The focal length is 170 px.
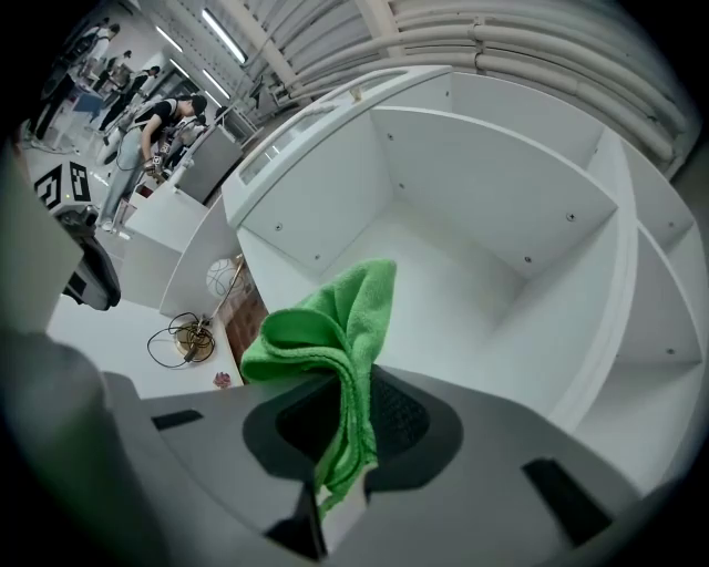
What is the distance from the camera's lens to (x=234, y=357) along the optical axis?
1.893 ft

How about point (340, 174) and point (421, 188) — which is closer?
point (340, 174)

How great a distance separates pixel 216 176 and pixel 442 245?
2.763m

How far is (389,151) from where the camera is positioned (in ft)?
0.960

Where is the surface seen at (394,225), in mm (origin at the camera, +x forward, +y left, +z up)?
(408, -95, 145)

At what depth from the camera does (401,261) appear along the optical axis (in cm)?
37.2

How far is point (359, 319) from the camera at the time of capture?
9.8cm

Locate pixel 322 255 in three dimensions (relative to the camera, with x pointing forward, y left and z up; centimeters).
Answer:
(40.1, 8.4, 6.6)

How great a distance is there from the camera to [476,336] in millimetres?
269

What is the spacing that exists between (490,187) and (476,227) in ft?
0.338

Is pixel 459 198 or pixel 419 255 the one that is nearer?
pixel 459 198

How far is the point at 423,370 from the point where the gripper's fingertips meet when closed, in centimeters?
25.2

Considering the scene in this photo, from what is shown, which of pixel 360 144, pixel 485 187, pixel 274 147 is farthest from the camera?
pixel 274 147

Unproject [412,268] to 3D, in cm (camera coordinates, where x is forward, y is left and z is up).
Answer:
(35.7, -12.2, 3.0)

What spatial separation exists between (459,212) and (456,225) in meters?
0.042

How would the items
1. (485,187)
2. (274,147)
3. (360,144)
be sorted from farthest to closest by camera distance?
(274,147) → (360,144) → (485,187)

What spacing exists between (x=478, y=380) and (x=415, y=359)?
0.126 m

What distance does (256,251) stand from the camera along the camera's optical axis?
210 mm

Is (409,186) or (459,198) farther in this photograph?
(409,186)

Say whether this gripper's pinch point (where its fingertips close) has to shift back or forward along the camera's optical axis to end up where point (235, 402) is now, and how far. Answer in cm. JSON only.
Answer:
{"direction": "back", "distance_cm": 6.0}

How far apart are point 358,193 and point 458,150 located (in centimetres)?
21.7

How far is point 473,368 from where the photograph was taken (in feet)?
0.827

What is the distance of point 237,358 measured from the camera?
56.9 centimetres

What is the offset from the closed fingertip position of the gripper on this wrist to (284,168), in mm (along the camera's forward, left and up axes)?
(115, 108, 231)

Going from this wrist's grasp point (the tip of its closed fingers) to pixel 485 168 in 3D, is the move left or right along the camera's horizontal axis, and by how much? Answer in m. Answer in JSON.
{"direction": "right", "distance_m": 0.191}

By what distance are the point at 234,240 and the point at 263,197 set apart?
365 mm

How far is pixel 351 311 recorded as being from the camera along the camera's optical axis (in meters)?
0.100
